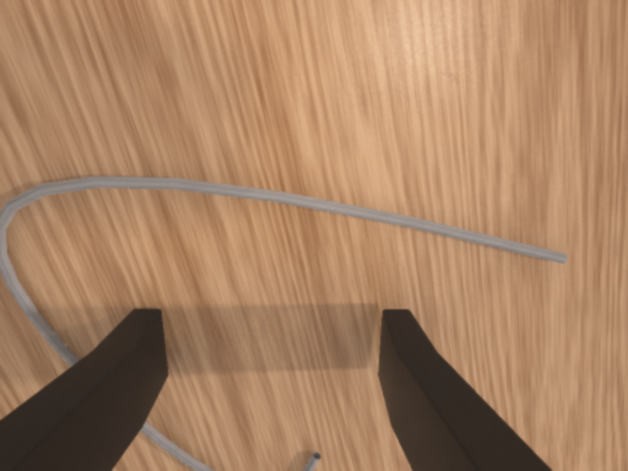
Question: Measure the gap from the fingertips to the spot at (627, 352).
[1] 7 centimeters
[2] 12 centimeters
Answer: [2] 12 centimeters

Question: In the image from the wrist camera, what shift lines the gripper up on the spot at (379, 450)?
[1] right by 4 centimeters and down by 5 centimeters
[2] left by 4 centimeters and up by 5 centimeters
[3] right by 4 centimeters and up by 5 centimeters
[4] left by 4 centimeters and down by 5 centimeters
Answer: [1] right by 4 centimeters and down by 5 centimeters

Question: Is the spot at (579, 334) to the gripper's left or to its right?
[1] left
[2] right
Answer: [2] right

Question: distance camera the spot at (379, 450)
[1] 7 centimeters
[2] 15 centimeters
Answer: [2] 15 centimeters

